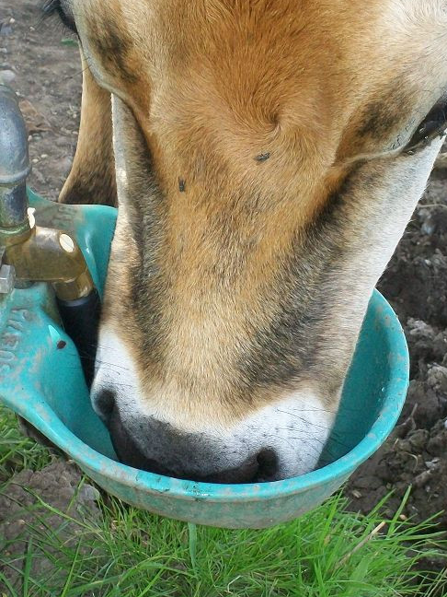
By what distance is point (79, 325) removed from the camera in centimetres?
213

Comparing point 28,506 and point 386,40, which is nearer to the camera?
point 386,40

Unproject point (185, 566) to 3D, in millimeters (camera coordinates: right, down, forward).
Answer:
(-91, 638, 2435)

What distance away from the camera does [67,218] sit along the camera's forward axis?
2269 mm

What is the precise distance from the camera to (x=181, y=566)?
2433 mm

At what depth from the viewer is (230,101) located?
1744mm

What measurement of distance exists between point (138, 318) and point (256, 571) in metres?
0.83

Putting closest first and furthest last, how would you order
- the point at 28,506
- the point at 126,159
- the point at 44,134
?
1. the point at 126,159
2. the point at 28,506
3. the point at 44,134

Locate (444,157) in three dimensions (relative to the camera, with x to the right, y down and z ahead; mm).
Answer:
(899, -574, 4056)

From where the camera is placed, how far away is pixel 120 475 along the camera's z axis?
1.70 m

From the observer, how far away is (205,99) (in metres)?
1.76

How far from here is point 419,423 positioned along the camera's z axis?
3.10m

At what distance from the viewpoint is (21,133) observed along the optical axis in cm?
177

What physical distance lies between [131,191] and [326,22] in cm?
60

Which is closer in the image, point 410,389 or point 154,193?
point 154,193

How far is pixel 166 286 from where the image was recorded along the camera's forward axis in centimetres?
192

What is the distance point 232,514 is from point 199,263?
453 millimetres

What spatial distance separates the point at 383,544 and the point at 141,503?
104 centimetres

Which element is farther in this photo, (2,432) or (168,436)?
(2,432)

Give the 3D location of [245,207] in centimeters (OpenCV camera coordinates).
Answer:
(4, -16, 183)

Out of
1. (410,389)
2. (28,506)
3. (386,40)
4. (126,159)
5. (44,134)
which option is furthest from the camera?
(44,134)

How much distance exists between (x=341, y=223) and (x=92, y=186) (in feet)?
4.37

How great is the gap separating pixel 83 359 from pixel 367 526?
996mm
